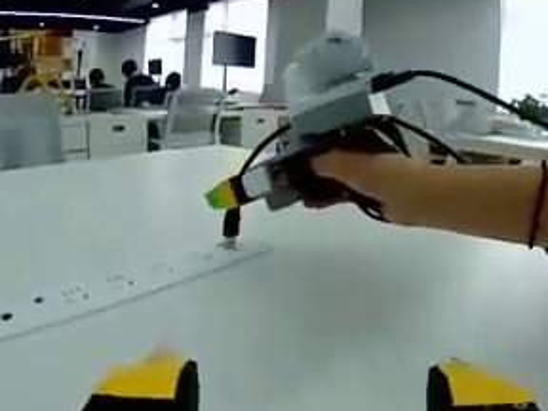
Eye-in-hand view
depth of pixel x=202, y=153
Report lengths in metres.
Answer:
0.99
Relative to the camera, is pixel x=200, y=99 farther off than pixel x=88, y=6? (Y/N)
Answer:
N
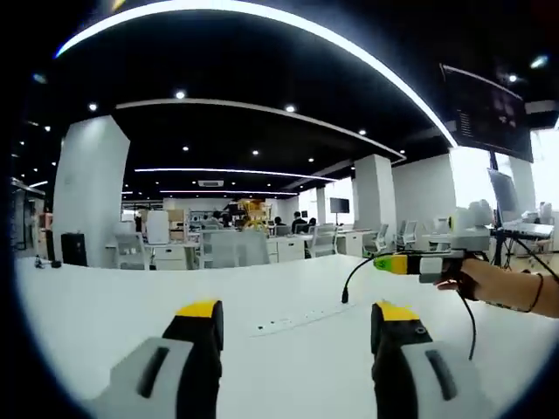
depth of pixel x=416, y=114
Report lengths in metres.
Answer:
2.48
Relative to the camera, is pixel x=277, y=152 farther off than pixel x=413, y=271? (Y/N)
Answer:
Y
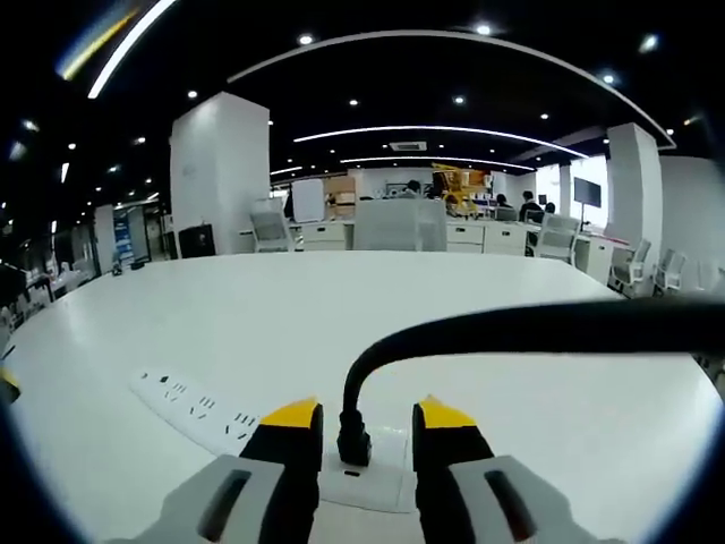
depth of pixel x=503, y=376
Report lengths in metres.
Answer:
0.17
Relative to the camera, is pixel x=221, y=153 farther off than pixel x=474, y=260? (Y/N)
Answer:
Y
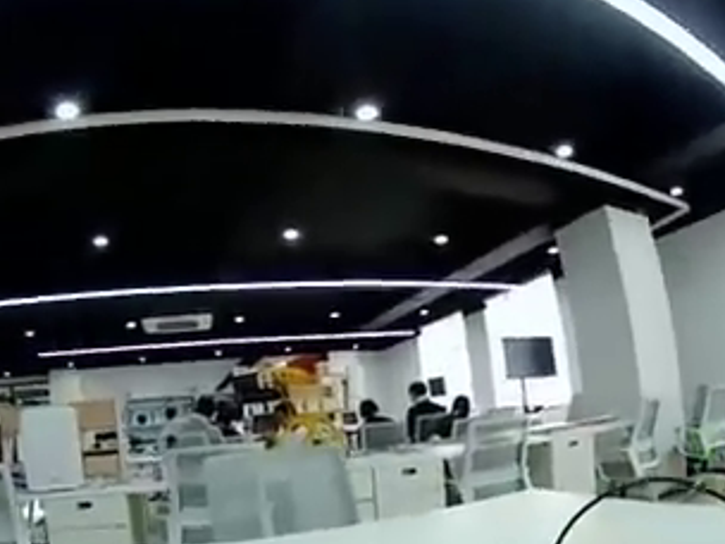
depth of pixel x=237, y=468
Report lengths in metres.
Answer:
1.36
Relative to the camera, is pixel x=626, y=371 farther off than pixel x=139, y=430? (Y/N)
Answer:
N
